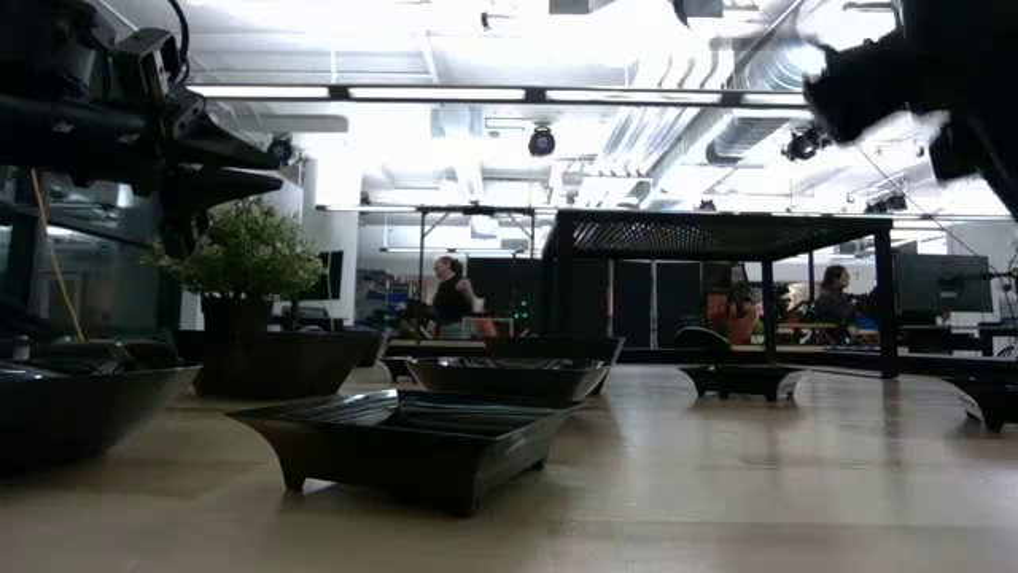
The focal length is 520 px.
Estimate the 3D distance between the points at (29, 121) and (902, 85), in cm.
58.3
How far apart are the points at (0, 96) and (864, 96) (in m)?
0.584
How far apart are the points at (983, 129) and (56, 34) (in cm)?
59.7
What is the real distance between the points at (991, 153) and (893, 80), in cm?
7.3
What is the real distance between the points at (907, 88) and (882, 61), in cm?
2.8
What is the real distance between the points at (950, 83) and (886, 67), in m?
0.050
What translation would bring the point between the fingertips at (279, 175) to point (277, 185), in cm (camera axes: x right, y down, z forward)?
-0.3, 0.7, 0.4
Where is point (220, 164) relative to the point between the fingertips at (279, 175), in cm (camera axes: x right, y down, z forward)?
-3.2, -0.2, -3.0
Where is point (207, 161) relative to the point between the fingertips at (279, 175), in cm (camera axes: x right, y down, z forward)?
-3.9, -0.4, -3.5
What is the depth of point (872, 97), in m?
0.307
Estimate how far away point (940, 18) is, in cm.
24.9
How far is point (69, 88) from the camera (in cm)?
41.2
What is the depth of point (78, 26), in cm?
40.1
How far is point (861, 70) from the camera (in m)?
0.296
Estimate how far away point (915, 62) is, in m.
0.282
